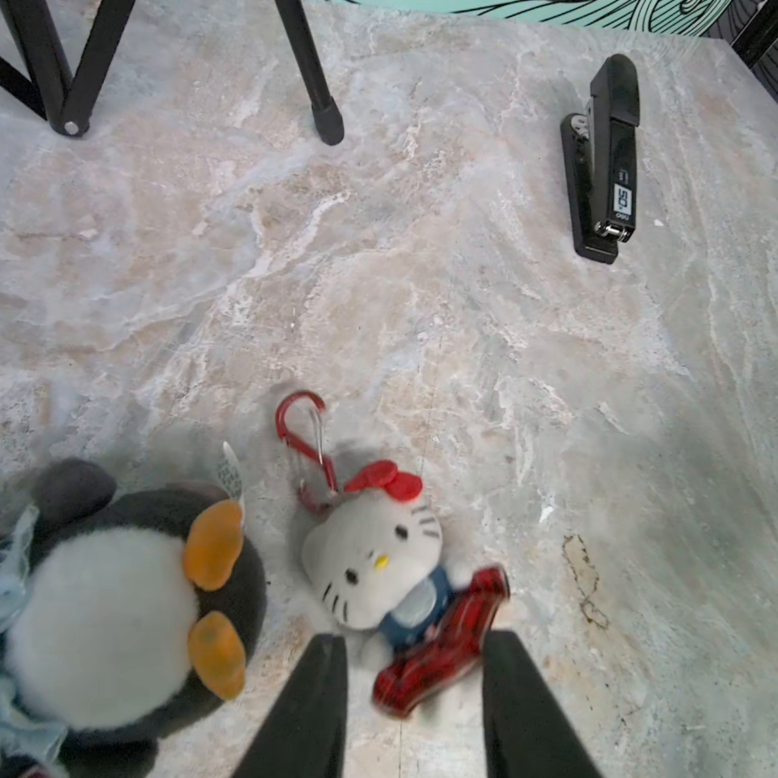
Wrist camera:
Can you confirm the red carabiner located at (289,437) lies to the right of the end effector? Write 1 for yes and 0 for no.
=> 0
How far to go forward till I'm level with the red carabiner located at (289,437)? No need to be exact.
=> 0.13 m
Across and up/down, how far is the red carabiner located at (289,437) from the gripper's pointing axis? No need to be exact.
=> left: 0.06 m, then down: 0.03 m
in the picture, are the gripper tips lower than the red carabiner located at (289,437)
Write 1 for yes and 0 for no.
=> 1
